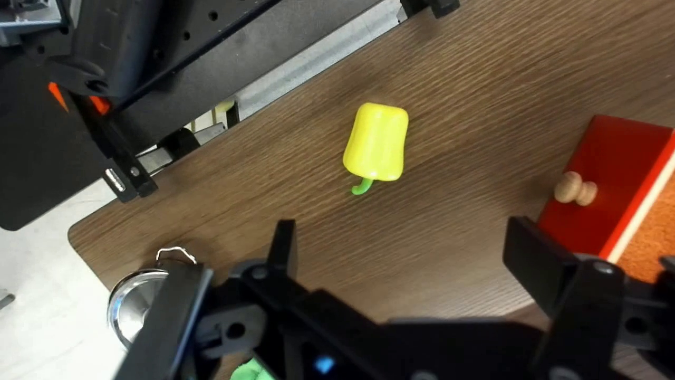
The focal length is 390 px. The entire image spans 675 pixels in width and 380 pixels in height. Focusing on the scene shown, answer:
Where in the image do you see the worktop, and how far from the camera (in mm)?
(416, 253), 361 mm

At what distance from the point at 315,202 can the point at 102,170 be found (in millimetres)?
170

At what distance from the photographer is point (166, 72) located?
316 mm

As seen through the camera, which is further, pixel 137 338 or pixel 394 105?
pixel 394 105

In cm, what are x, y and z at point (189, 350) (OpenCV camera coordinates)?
(-3.3, 3.5, 8.5)

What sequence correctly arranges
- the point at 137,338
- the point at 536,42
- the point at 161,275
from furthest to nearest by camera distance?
1. the point at 161,275
2. the point at 536,42
3. the point at 137,338

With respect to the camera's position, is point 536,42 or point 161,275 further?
point 161,275

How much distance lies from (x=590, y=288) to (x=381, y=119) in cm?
21.5

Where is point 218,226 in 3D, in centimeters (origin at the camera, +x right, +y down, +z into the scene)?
(-11.4, 3.3, 36.5)

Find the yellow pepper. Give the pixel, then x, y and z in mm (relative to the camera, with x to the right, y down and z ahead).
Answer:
(376, 143), at (29, -38, 302)

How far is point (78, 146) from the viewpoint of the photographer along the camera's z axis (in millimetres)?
348

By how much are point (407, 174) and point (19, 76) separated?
34.2 cm

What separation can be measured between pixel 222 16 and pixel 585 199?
305 mm

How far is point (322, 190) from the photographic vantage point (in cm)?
34.7

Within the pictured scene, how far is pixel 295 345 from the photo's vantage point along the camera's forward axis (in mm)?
95

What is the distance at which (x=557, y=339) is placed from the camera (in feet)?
0.266

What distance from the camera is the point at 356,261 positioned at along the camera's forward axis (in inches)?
14.48

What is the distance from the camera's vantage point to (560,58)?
0.986 feet

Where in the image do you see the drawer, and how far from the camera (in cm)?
[622,158], 26.3 cm

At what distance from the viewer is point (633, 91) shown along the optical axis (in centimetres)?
30.5
